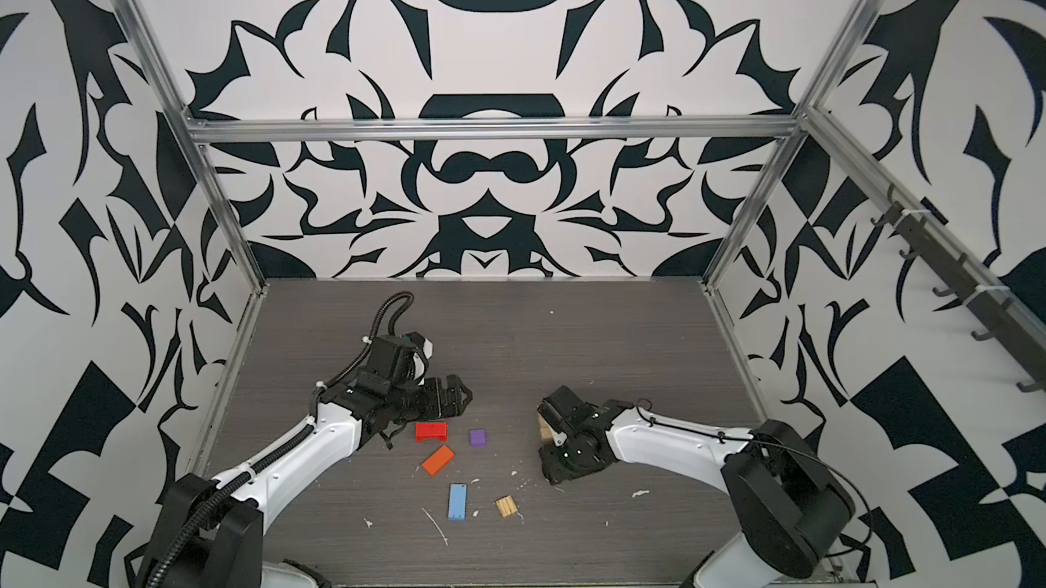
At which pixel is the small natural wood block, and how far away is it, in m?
(508, 507), 0.859 m
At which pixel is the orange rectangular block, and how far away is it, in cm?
(442, 456), 92.4 cm
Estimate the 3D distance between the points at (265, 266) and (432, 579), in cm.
87.6
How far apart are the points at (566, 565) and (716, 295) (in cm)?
83.6
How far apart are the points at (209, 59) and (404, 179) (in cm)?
41.5
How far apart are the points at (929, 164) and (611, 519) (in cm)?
73.3
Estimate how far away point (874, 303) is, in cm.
78.7
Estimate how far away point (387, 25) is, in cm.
82.4
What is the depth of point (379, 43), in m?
0.850
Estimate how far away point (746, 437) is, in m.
0.510
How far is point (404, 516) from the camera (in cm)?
85.9
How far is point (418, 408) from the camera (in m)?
0.752
